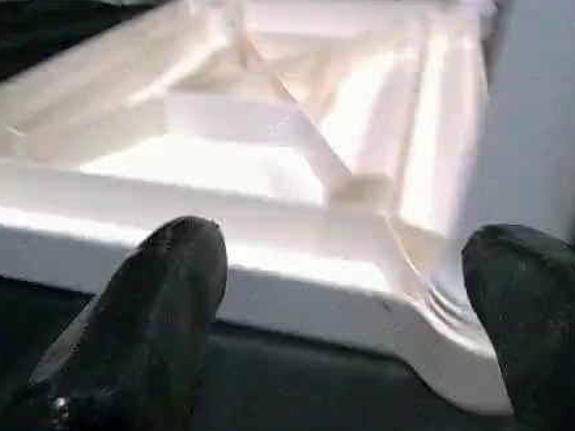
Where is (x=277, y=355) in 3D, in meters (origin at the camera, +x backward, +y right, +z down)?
(-0.204, -0.004, 0.056)

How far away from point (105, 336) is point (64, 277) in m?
0.170

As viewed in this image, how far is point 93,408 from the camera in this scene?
0.063 meters

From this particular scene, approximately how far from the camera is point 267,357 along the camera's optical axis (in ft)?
0.669

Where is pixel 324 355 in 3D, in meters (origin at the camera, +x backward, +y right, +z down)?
(-0.200, 0.014, 0.055)

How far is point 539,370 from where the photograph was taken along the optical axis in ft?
0.266

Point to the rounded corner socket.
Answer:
(448,314)

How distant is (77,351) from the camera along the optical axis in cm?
7.1

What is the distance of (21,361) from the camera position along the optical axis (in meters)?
0.212

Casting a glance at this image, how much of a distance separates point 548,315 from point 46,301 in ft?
0.712

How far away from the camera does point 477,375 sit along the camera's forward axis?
0.545 ft

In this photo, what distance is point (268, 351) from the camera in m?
0.206

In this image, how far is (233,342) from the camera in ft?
0.694
